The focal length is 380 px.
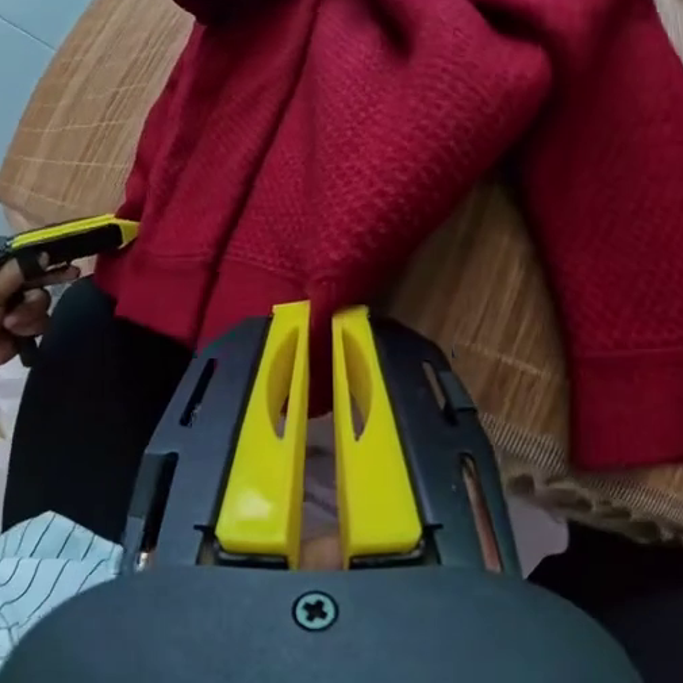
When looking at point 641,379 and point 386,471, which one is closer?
point 386,471

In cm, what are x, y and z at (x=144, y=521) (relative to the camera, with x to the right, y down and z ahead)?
(-3.8, 3.5, 6.3)

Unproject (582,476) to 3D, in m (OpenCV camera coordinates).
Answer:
(0.162, 0.091, 0.217)

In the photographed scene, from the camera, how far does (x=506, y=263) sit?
241 mm

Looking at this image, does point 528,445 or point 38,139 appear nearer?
point 528,445

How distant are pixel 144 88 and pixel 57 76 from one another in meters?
0.567

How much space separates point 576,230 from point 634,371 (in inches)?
3.61

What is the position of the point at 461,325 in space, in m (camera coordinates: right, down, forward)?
(0.081, -0.011, 0.249)

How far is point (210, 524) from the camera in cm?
6.4

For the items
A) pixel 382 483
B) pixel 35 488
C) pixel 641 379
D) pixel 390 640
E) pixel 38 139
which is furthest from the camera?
pixel 38 139

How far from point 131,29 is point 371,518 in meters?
0.909

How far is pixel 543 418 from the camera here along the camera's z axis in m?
0.221

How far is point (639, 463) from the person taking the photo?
17.9 cm

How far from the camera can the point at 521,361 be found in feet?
0.757

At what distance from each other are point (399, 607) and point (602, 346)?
0.689 feet

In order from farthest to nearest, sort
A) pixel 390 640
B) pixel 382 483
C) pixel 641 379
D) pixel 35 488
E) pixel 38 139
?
pixel 38 139 → pixel 35 488 → pixel 641 379 → pixel 382 483 → pixel 390 640

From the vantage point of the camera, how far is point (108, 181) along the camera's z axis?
454 mm

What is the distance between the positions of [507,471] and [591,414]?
0.250 feet

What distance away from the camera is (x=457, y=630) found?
0.045m

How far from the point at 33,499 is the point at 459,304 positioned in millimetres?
500

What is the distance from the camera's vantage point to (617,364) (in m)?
0.190

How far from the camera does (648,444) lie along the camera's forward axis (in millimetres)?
178

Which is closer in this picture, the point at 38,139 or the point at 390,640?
the point at 390,640
